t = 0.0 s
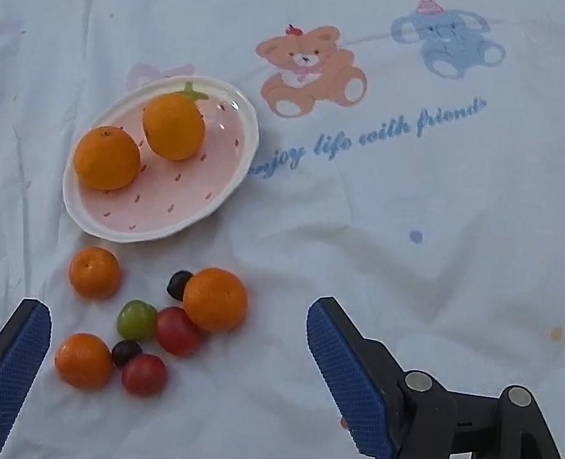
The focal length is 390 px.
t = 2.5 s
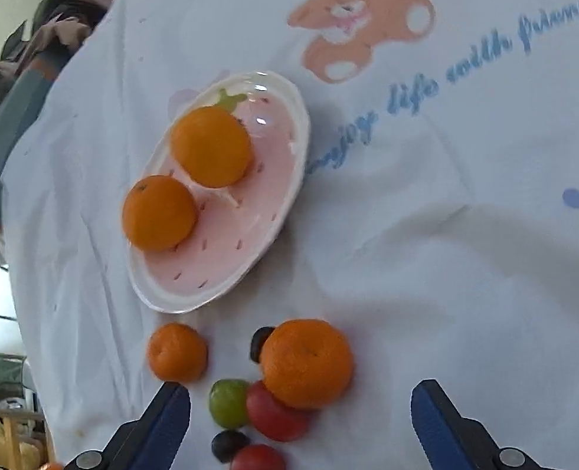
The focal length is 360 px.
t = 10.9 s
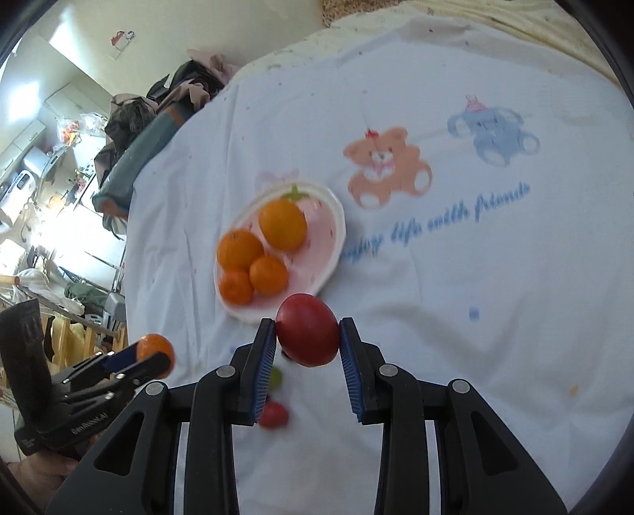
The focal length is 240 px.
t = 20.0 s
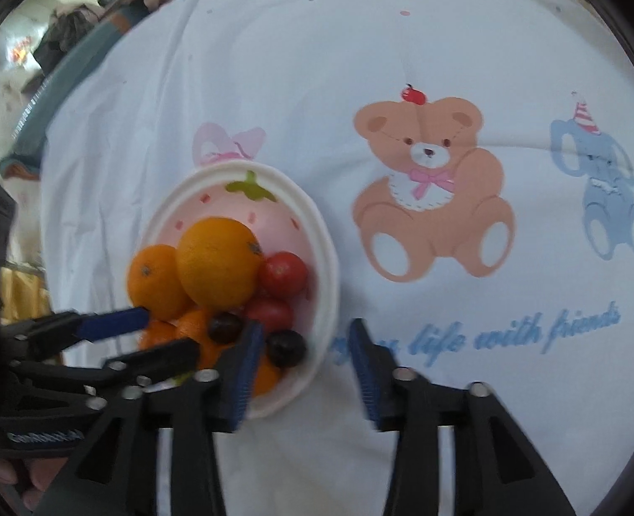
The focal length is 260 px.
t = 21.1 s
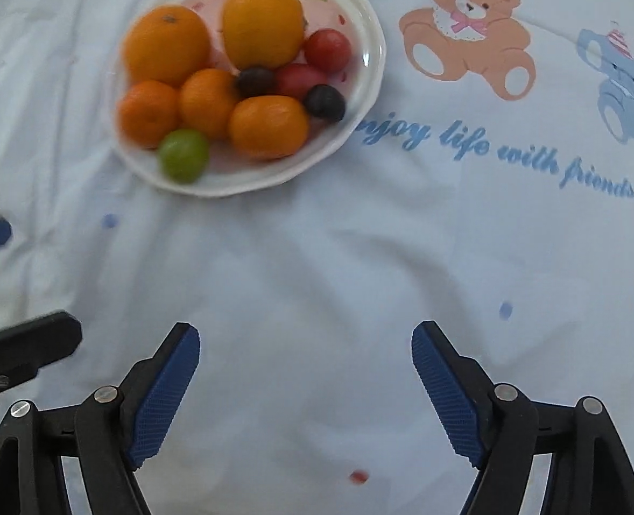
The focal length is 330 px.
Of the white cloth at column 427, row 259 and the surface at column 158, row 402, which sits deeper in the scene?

the white cloth at column 427, row 259

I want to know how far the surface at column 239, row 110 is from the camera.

about 16.5cm

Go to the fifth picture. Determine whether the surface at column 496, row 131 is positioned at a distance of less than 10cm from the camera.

no

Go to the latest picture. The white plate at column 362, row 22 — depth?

about 17.8cm

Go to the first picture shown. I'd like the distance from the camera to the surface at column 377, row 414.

about 7.7cm

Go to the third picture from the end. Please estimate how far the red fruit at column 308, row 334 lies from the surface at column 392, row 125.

about 32.1cm

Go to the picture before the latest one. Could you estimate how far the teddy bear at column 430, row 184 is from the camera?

about 14.6cm

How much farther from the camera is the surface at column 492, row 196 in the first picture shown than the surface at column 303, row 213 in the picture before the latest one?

11.0cm

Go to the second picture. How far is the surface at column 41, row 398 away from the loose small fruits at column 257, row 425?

about 39.0cm

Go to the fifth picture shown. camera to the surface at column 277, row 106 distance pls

about 16.2cm

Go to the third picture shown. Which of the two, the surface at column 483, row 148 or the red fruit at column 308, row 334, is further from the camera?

the surface at column 483, row 148

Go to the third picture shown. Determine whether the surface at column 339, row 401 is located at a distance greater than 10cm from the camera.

yes

